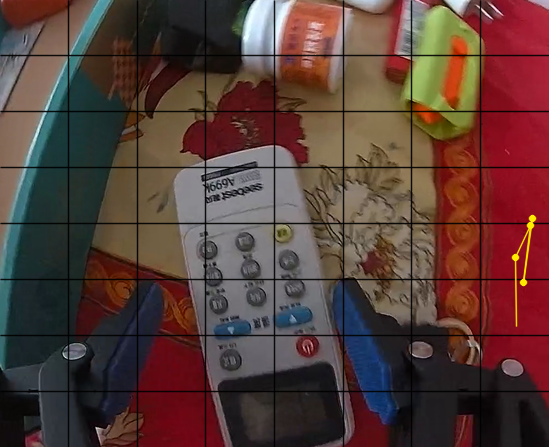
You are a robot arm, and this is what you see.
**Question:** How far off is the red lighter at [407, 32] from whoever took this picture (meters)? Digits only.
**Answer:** 0.147

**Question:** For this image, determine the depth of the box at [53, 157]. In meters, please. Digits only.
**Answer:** 0.112

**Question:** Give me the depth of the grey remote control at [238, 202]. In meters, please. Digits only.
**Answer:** 0.131

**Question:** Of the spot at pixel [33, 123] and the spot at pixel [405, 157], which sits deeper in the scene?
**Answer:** spot at pixel [33, 123]

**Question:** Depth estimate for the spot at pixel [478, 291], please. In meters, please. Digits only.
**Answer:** 0.133

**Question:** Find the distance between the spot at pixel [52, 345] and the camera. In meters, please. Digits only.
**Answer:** 0.124

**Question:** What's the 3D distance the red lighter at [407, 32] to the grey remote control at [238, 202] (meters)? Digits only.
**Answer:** 0.126

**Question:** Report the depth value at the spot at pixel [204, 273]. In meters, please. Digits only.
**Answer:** 0.129

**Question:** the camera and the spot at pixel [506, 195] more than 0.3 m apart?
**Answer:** no

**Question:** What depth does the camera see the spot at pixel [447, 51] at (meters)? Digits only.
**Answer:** 0.132

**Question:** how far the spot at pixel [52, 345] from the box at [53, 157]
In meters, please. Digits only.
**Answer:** 0.086

